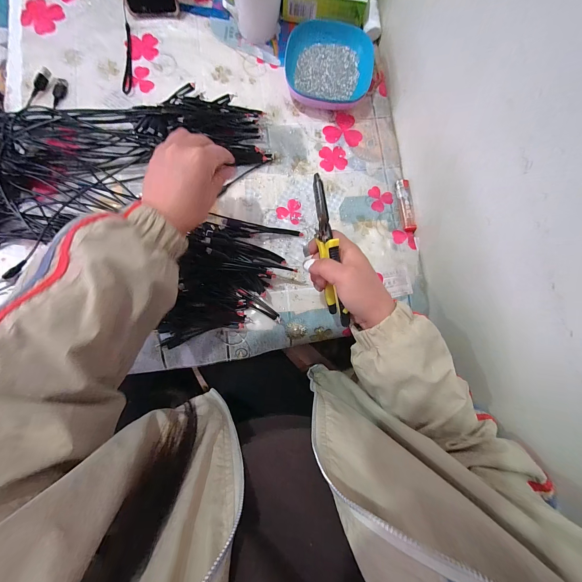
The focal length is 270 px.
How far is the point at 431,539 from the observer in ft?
0.570

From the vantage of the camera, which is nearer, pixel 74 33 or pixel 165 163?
pixel 165 163

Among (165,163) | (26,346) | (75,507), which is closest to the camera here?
(75,507)

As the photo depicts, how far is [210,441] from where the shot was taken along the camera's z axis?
0.855ft

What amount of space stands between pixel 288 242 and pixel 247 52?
334 mm

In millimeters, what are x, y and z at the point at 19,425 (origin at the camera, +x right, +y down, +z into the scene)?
(-207, 102, 209)

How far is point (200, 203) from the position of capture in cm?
28.6

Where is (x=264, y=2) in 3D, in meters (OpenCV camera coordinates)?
(-0.041, -0.440, 0.419)

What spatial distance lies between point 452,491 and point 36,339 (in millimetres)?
341

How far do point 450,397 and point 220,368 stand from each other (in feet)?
1.125

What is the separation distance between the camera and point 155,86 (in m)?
0.437

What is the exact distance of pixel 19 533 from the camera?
0.472 ft

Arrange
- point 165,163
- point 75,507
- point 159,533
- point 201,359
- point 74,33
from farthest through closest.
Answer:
point 74,33 → point 201,359 → point 165,163 → point 159,533 → point 75,507

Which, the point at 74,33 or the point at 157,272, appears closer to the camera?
the point at 157,272

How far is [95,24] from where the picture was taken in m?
0.442

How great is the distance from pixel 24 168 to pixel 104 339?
1.023ft

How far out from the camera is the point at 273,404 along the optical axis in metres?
0.477

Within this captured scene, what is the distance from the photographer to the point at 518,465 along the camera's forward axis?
25.9 cm

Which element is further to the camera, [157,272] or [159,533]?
[157,272]

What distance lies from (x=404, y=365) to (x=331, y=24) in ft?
1.744

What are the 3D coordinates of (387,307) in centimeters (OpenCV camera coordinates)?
(10.1, 1.8, 28.9)

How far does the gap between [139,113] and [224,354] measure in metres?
0.363

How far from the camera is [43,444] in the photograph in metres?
0.206
